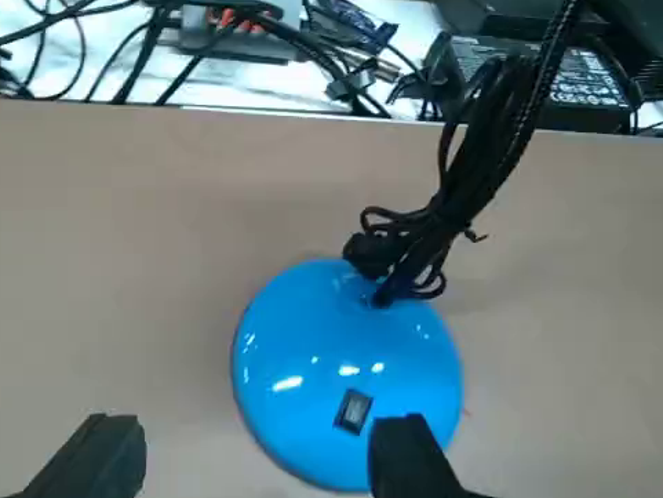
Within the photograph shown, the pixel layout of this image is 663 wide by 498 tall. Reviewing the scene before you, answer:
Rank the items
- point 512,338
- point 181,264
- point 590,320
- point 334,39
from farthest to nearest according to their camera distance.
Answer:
point 334,39
point 590,320
point 512,338
point 181,264

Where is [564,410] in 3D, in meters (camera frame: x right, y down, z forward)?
(0.150, 0.104, 0.352)

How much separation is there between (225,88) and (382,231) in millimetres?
202

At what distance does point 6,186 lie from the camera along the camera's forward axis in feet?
1.011

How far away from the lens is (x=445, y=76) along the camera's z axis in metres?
0.472

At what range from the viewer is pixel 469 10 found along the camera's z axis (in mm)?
509

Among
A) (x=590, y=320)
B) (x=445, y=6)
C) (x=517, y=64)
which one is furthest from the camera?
(x=445, y=6)

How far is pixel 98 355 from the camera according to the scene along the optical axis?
0.277 meters

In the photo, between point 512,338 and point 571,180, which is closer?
point 512,338

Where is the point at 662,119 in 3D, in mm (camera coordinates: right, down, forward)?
(344, -135, 582)

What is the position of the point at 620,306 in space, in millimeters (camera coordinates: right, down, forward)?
(217, 44, 414)

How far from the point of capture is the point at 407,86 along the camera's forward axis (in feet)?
1.530

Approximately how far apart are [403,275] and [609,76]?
376 millimetres

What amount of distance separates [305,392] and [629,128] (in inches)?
17.36

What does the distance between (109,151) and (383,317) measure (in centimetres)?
20.9

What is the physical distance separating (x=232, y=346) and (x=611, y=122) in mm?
420

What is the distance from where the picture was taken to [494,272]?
393 millimetres

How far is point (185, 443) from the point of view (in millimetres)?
268

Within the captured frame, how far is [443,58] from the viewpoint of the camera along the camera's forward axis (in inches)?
18.66

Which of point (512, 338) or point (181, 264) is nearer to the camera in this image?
point (181, 264)

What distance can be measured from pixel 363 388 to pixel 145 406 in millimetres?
122

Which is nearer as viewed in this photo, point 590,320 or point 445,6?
point 590,320

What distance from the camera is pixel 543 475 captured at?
32.4 centimetres
